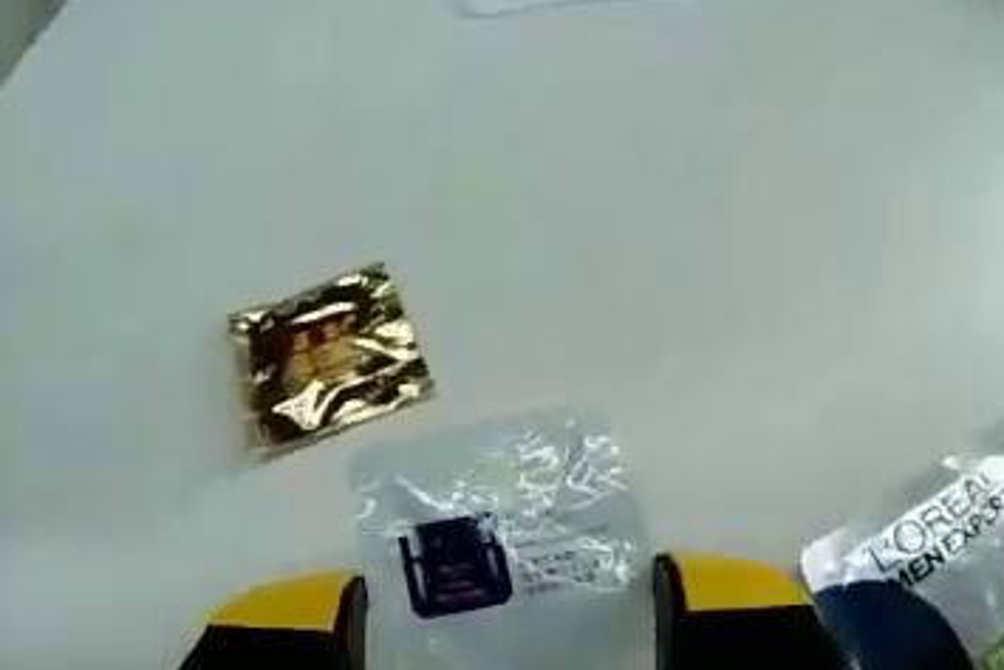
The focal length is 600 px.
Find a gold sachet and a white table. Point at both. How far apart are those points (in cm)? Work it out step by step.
Gold sachet: pixel (329, 354), depth ≈ 20.0 cm
White table: pixel (702, 148), depth ≈ 26.2 cm
Difference in the image plane ≈ 17.8 cm
Depth difference = 26.2 − 20.0 = 6.2 cm
Total distance = √(difference in the image plane² + depth difference²) = √(17.8² + 6.2²) = 18.8 cm
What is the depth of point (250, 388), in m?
0.194
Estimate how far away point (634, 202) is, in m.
0.240
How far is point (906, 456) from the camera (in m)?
0.156
